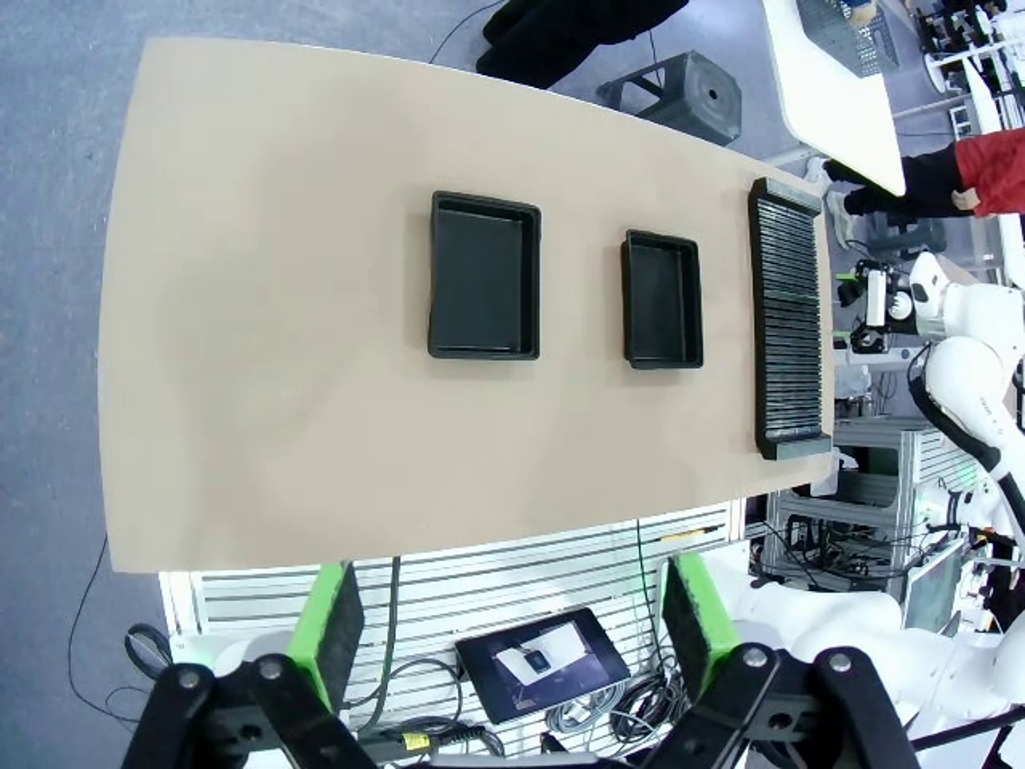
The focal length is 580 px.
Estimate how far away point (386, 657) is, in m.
0.718
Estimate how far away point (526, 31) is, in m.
1.351
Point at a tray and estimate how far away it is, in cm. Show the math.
Location: (486, 241)
Opposite edges: (433, 274), (539, 276)
Span in the image = √((539 − 433)² + (276 − 274)²) = 106 px
Real span ≈ 12.9 cm
Distance from the camera = focal length × real span / span in the image = 580 × 12.9 / 106 = 70.6 cm
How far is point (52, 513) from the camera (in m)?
1.081
